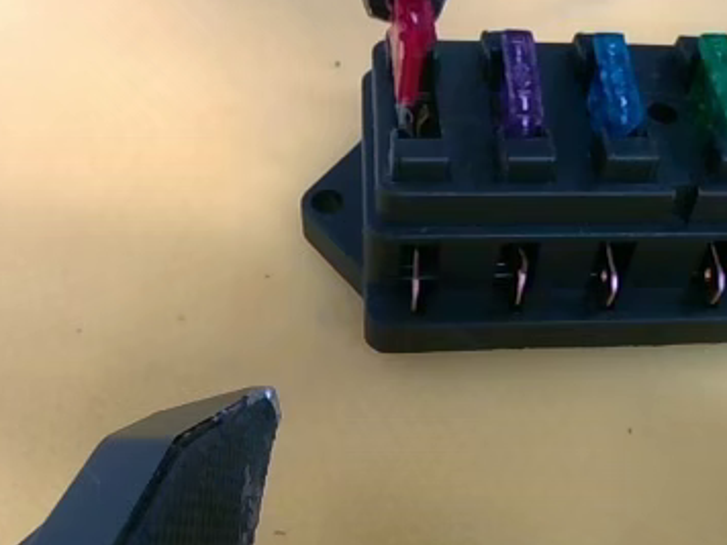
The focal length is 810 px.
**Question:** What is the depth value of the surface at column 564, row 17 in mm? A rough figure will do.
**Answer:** It's roughly 198 millimetres from the lens.

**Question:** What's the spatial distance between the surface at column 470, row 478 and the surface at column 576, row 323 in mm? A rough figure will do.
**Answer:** I'd say 33 millimetres.

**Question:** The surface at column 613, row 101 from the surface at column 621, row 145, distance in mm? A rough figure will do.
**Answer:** They're about 8 millimetres apart.

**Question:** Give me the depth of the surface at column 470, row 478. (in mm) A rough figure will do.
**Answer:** Looks like 126 millimetres.

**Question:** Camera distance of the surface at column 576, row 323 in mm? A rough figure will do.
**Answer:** I'd estimate 138 millimetres.

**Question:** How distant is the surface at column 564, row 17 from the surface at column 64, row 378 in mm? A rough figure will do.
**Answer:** Estimated: 137 millimetres.

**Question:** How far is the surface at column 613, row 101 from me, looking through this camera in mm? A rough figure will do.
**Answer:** It's 130 millimetres away.

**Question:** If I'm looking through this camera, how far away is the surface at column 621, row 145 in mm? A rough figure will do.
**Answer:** Close to 126 millimetres.

